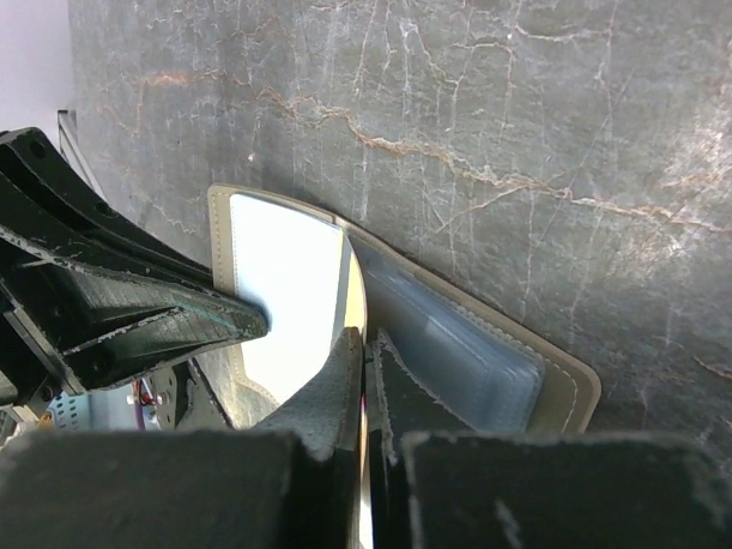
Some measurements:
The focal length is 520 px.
the surface at (224, 375) z distance from camera:
11.7 inches
the surface at (451, 315) camera distance:
5.4 inches
depth reading for the surface at (630, 462):
1.3 inches
